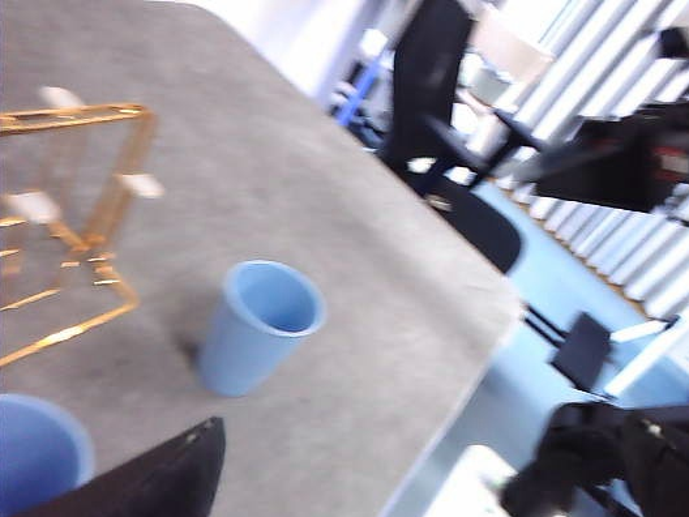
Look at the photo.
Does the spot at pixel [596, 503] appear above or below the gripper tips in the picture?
below

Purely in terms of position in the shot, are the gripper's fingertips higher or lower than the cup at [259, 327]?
lower

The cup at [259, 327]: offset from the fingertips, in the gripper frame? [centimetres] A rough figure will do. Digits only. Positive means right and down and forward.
[-13, 10, 32]

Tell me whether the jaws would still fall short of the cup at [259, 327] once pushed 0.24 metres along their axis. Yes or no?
yes

